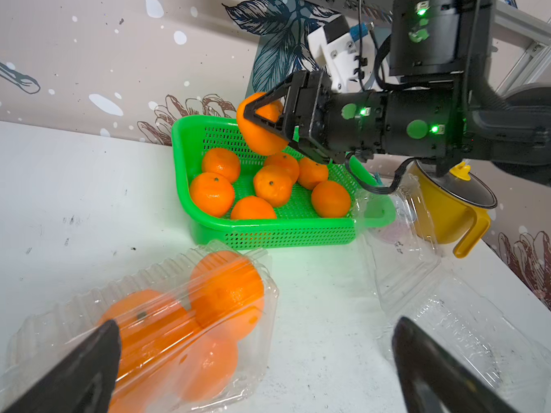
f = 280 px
Ignoring left-right and up-down, how far ahead of the fingers along the gripper's pointing direction is the green basket at 270,230 (mm)? Roughly 263 mm.
Tell me whether the green basket at 270,230 sits left of the fingers. Write 1 for yes and 0 for no. 0
